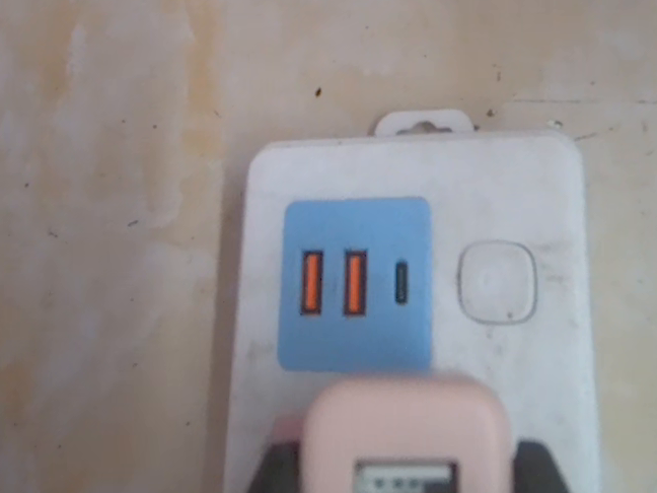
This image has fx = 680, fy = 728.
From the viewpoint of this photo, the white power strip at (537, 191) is 14.2 centimetres away.
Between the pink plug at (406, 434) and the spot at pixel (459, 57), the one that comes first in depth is the pink plug at (406, 434).
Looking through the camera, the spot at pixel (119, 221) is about 20.9 centimetres away.
